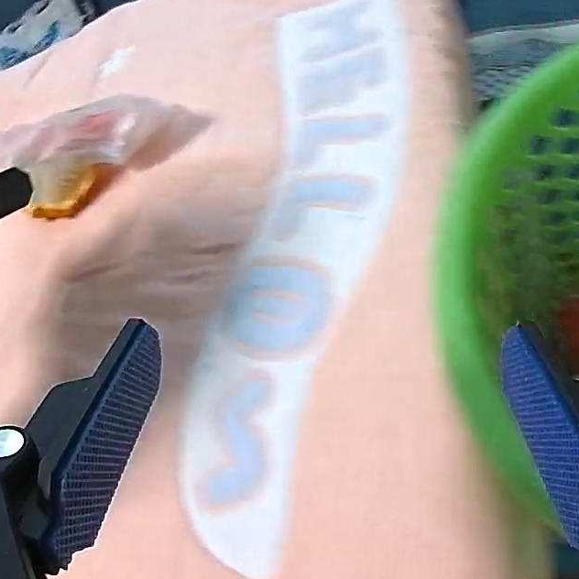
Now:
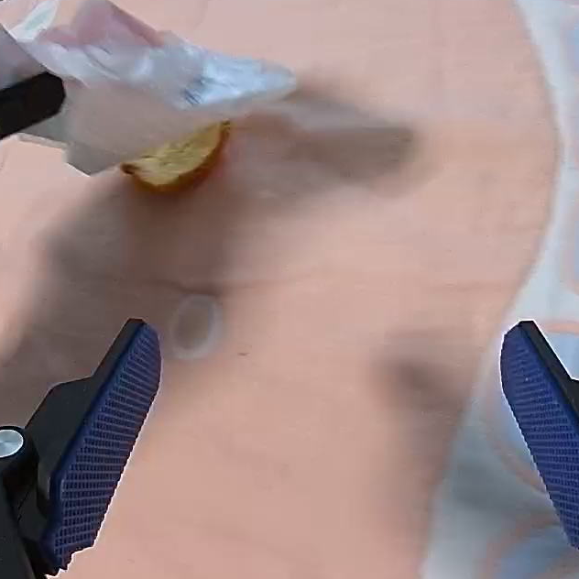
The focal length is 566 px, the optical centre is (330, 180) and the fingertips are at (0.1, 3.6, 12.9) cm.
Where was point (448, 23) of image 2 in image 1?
[232, 90]
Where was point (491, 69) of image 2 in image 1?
[251, 116]
